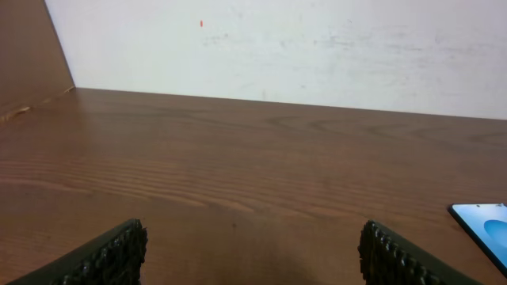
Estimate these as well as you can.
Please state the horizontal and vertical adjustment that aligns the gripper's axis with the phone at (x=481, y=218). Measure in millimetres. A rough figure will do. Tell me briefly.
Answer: The gripper should go 275 millimetres right and 146 millimetres down.
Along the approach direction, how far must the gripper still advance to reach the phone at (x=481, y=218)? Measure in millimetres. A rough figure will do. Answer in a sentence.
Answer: The approach-axis offset between the TCP and the phone at (x=481, y=218) is 168 millimetres.
